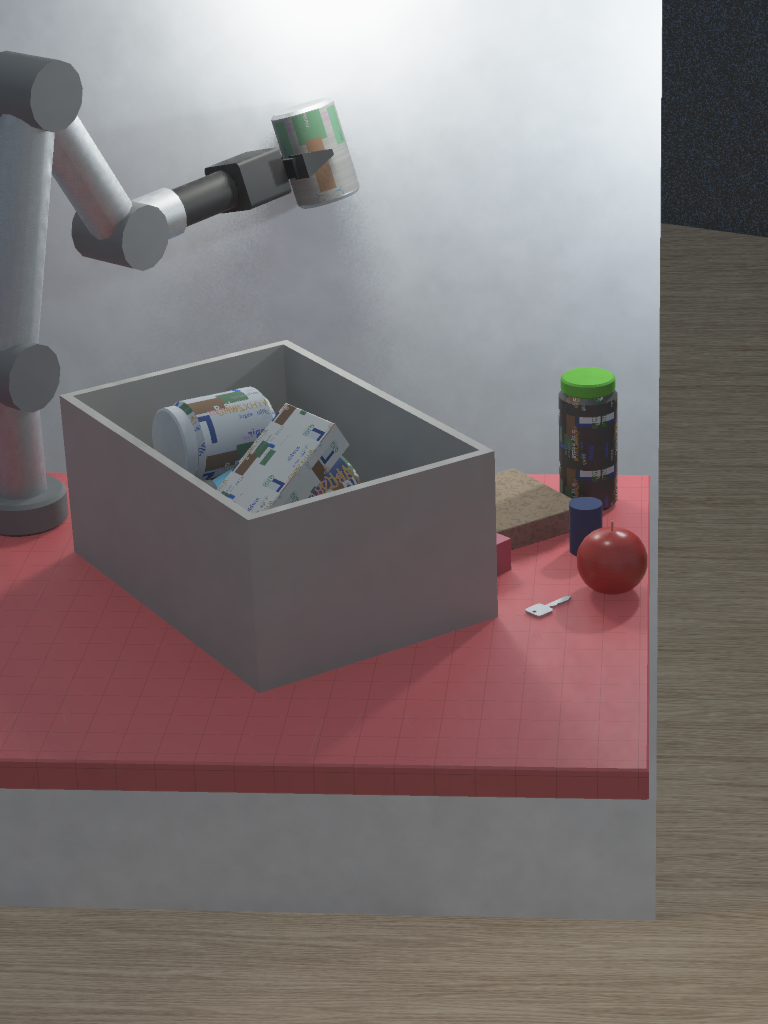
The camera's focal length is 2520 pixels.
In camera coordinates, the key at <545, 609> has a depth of two hundred thirty-nine centimetres.
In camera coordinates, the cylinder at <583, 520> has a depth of two hundred forty-nine centimetres.
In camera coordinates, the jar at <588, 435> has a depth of two hundred fifty-six centimetres.
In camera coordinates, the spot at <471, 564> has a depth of two hundred thirty-five centimetres.
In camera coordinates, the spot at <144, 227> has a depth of two hundred sixty-eight centimetres.
